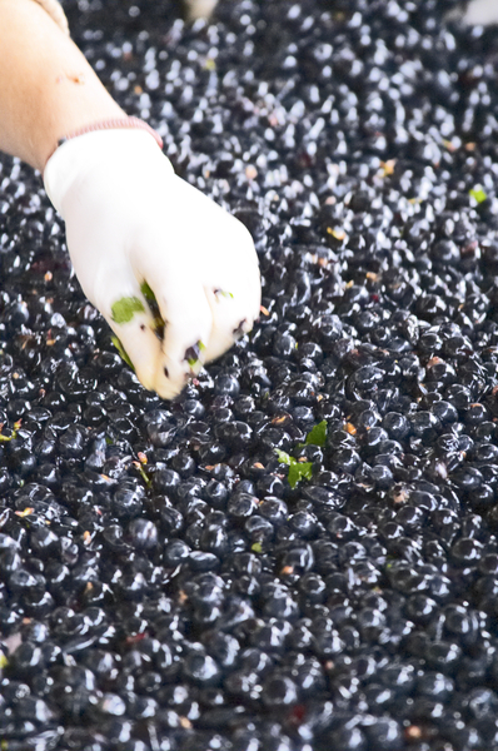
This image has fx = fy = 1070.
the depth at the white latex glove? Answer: 587 mm
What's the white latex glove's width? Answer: 91 mm
